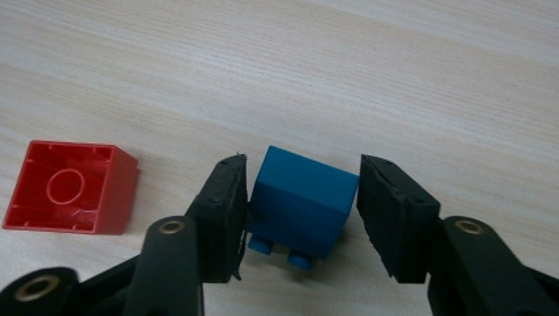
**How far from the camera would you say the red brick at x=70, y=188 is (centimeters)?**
The red brick at x=70, y=188 is at a depth of 11.0 centimeters.

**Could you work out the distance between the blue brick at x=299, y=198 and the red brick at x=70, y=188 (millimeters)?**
As the crow flies, the blue brick at x=299, y=198 to the red brick at x=70, y=188 is 90 millimeters.

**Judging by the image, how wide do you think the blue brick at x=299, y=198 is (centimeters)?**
The width of the blue brick at x=299, y=198 is 3.0 centimeters.

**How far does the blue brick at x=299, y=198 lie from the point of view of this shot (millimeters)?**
From the viewpoint of this photo, the blue brick at x=299, y=198 is 87 millimeters away.

